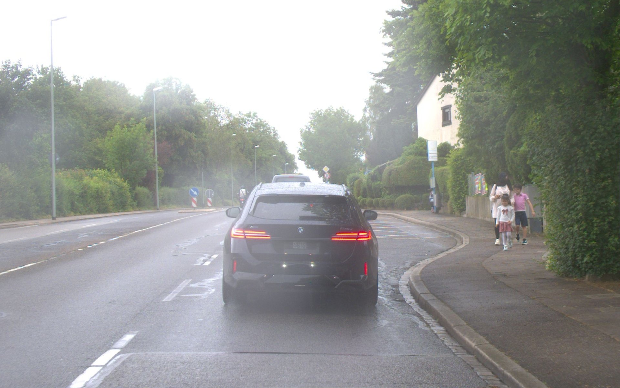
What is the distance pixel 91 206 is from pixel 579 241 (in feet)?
185

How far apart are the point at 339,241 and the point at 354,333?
1.02m

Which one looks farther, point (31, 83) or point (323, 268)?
point (31, 83)

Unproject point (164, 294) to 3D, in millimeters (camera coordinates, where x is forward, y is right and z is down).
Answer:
(15148, -1961, 1415)

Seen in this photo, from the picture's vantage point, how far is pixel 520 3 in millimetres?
13928

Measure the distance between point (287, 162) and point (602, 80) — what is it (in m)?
5.28

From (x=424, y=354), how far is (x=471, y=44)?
612 centimetres

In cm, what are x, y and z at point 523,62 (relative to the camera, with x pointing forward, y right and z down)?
(1593, 311, -182)

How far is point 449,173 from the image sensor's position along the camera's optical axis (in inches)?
1918

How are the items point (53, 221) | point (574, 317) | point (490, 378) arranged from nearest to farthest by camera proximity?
point (490, 378) < point (574, 317) < point (53, 221)

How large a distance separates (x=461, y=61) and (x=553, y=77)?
5.91 feet

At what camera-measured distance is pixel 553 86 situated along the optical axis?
53.8 ft

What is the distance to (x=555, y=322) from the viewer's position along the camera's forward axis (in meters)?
11.3

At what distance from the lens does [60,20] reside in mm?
56404

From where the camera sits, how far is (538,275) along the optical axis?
16054mm

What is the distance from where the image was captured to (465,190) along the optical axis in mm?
44664

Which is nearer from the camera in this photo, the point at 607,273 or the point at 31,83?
the point at 607,273

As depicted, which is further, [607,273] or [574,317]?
[607,273]

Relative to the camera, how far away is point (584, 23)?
15360 millimetres

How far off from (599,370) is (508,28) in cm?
786

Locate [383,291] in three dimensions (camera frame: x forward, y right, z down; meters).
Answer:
(12.30, 0.84, 1.12)

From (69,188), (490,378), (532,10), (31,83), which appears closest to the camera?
(490,378)

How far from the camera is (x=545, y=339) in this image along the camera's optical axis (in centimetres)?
1023
